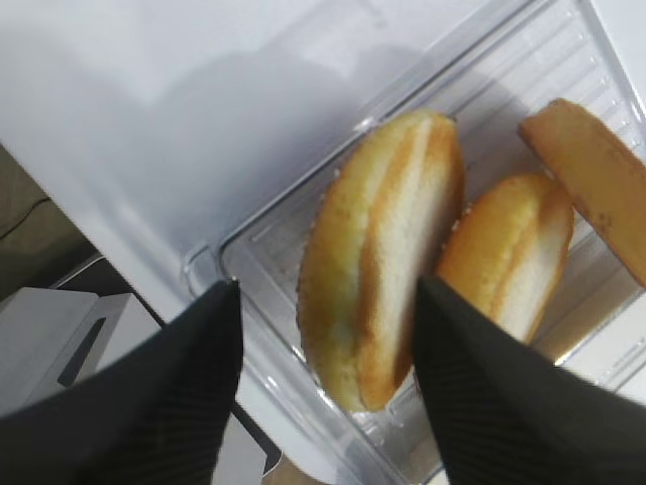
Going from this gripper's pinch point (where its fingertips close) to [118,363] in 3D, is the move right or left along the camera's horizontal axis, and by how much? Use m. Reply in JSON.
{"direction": "left", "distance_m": 0.034}

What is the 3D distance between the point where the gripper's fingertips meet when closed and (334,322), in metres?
0.004

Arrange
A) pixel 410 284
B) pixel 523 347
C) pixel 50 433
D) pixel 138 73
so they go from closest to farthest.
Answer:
pixel 50 433
pixel 523 347
pixel 410 284
pixel 138 73

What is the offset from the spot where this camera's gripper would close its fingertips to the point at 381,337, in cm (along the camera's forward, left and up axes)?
(1.1, -1.4, -0.4)

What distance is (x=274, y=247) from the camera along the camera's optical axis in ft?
0.64

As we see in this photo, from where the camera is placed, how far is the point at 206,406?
0.09 metres

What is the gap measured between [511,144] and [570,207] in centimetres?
4.9

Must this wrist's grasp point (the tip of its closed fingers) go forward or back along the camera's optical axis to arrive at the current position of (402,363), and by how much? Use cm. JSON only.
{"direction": "forward", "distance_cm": 3.2}

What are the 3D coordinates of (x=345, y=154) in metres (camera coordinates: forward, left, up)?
(0.197, -0.009, 0.026)

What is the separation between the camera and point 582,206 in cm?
13.9

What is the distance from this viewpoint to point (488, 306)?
138mm

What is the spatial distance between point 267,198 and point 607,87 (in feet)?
0.52

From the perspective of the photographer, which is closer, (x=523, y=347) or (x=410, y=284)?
(x=523, y=347)

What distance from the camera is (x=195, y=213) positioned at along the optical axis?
0.613ft

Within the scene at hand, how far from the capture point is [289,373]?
20.7cm

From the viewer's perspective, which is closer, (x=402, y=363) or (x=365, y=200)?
(x=365, y=200)

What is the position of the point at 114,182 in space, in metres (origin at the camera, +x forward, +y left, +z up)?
(0.178, 0.075, 0.013)

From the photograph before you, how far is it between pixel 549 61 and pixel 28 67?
20.1 centimetres

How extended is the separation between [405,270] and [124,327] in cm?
74.2

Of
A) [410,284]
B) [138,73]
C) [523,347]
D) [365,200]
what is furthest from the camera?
[138,73]

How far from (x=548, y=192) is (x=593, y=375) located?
0.14m

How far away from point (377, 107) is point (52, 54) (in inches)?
4.59

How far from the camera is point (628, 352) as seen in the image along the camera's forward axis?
0.816ft

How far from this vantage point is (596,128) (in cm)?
14.5

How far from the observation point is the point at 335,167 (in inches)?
7.74

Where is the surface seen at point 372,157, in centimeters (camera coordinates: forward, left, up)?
(13.1, -1.3, 1.7)

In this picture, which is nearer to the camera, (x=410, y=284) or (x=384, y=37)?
(x=410, y=284)
